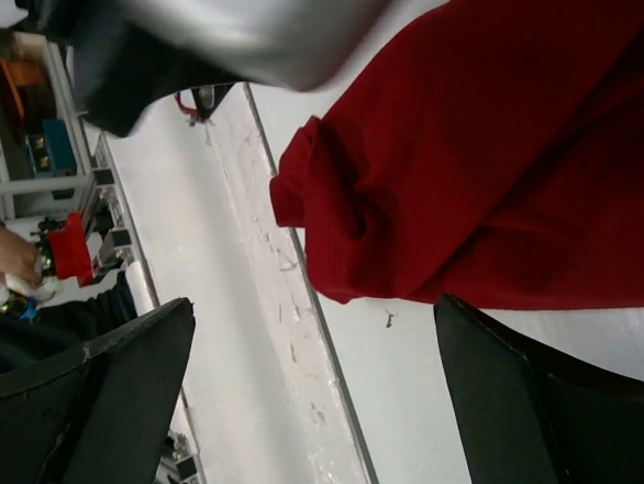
how about pixel column 314, row 460, is it farther than 0.3 m from the camera
Answer yes or no.
Yes.
Is the distance from the camera to pixel column 546, row 18 smaller than the distance from the camera to pixel column 189, row 413? Answer yes or no.
Yes.
Estimate the distance that separates pixel column 314, row 460 and pixel column 432, row 180.
Estimated: 0.304 m.
Estimate the camera's range to pixel column 434, row 176.
That's 0.203 m.
Distance of pixel column 84, row 321 from camera < 0.7 m? Answer yes or no.
No.
